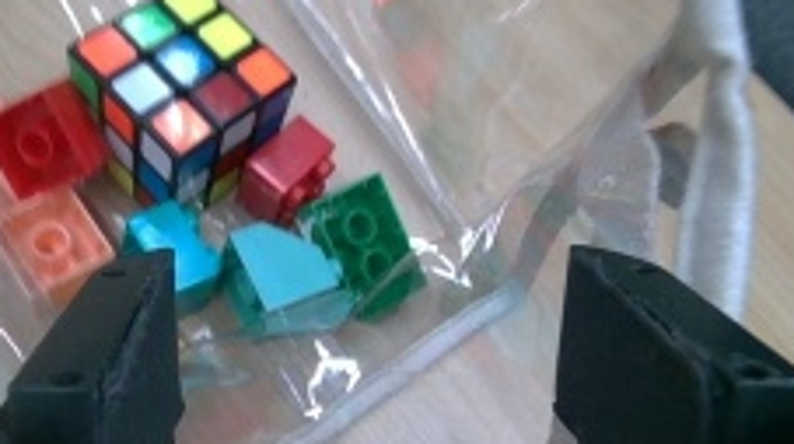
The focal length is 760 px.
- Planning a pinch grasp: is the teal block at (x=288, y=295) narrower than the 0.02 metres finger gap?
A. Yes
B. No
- B. No
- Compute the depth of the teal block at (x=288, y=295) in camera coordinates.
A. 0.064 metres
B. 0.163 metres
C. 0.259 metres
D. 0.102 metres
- C. 0.259 metres
